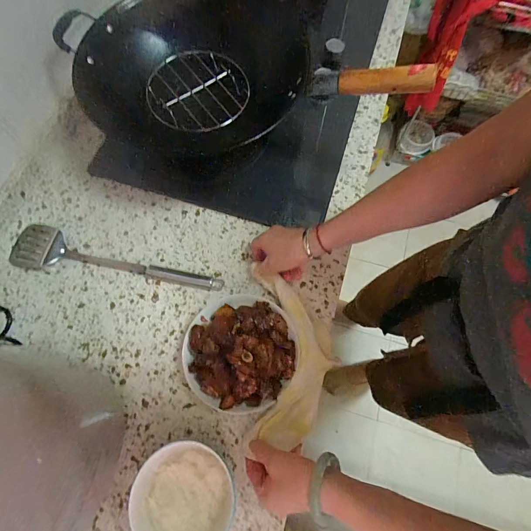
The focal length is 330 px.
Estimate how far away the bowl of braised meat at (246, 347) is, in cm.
47.1
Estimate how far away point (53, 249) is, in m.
0.53
